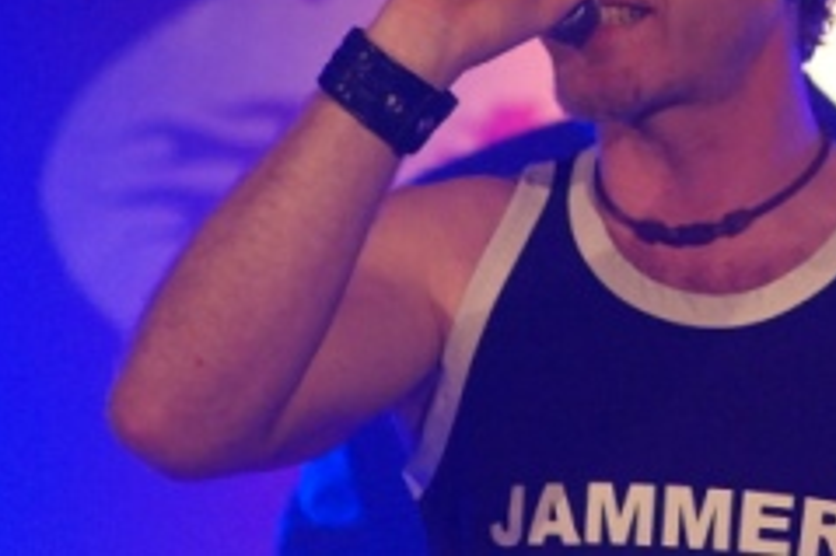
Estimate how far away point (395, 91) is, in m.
7.382
